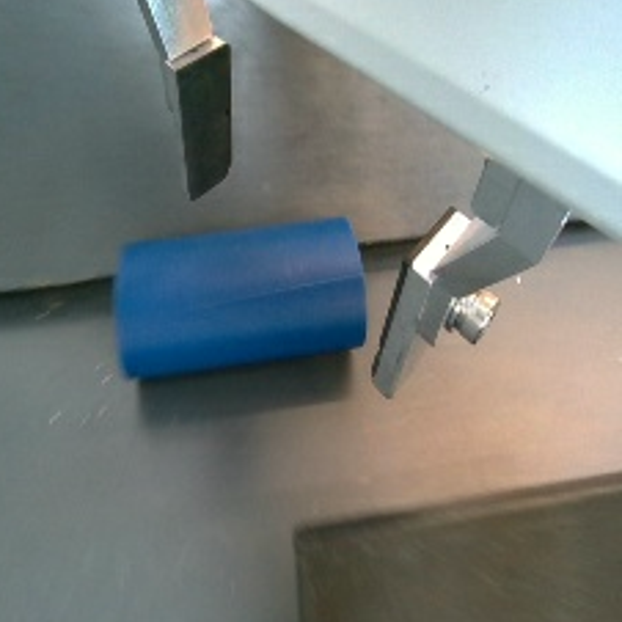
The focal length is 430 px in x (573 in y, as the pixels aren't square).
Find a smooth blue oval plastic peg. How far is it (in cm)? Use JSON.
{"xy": [265, 293], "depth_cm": 17.0}
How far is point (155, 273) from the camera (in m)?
0.173
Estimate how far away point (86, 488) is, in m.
0.166
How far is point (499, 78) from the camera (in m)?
0.061
